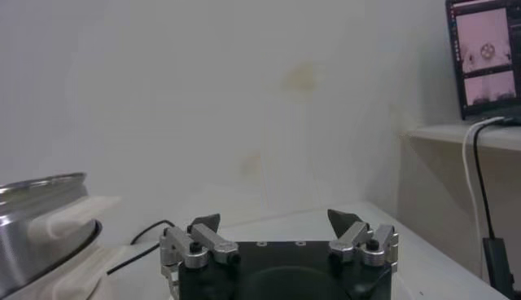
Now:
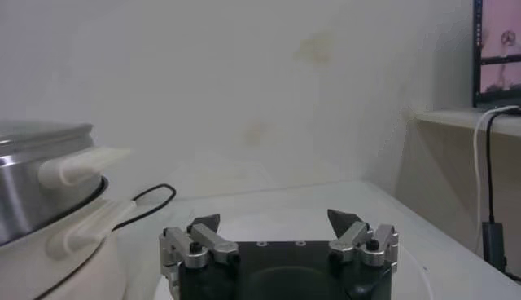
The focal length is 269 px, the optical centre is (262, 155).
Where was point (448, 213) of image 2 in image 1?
[456, 227]
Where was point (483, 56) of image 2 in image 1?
[465, 70]
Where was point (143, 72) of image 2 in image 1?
[139, 115]
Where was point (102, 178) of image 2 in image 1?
[97, 224]
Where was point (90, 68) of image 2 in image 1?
[91, 115]
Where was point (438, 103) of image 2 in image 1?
[429, 118]
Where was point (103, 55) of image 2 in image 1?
[102, 102]
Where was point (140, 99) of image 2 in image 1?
[138, 141]
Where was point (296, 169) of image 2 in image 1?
[294, 195]
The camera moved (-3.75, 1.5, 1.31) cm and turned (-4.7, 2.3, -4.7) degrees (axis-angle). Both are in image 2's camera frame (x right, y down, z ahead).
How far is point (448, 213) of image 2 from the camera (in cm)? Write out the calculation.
Same point in image 1: (456, 227)
Lens distortion: small
Without the rotation = (456, 227) rotated by (4.7, -2.3, 4.7) degrees = (431, 217)
Shift in x = 431 - 448 = -17 px
Pixels from centre = 431 - 262 = 169 px
Depth = (focal length · move right - pixels from centre · move ahead) / shift = (269 · (-3.75) - 169 · 1.31) / (-17) = (-1008.75 - 221.39) / (-17) = -1230.14 / (-17) = 72.4 cm
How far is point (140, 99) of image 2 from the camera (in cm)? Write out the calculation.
Same point in image 1: (138, 141)
Lens distortion: small
Without the rotation = (138, 141) rotated by (4.7, -2.3, 4.7) degrees = (126, 107)
Shift in x = 126 - 140 = -14 px
Pixels from centre = 126 - 262 = -136 px
Depth = (focal length · move right - pixels from centre · move ahead) / shift = (269 · (-3.75) - (-136) · 1.31) / (-14) = (-1008.75 - (-178.16)) / (-14) = -830.59 / (-14) = 59.3 cm
